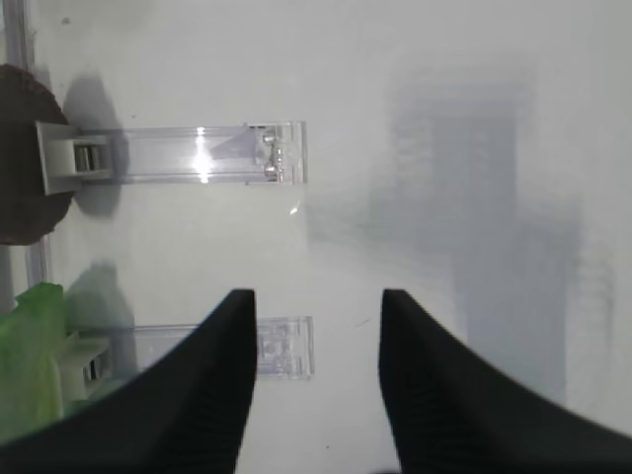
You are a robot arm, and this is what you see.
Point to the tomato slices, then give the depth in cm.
I don't see any tomato slices in this image.
Depth check: which is nearer the camera, the patty or the spot at pixel x=66, y=226? Reply in plain English.
In the comparison between the patty and the spot at pixel x=66, y=226, the closer to the camera is the patty.
what is distance of the lettuce to the camera
Measure in cm. Reply in plain English.
The image puts the lettuce at a depth of 24.9cm.
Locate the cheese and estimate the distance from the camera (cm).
This photo doesn't show any cheese.
Give the depth of the spot at pixel x=434, y=136 relative to the camera. Measure in cm. Reply in plain English.
The spot at pixel x=434, y=136 appears at a camera distance of 29.2cm.
